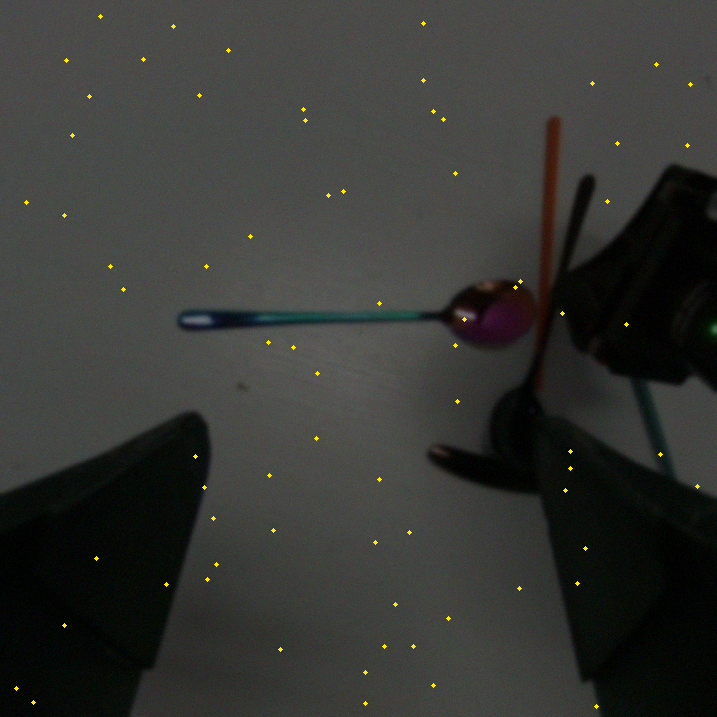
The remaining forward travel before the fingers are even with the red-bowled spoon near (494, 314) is 0.163 metres.
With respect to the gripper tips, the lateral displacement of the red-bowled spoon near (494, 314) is 0.066 metres right.
